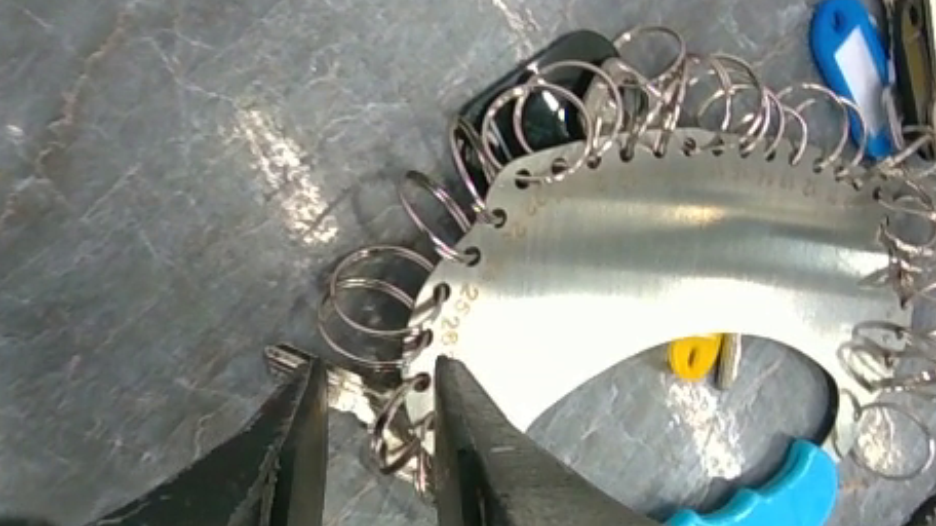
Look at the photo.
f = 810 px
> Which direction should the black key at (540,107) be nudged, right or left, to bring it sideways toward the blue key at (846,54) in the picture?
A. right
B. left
A. right
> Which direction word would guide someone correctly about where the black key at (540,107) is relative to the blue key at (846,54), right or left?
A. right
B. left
B. left
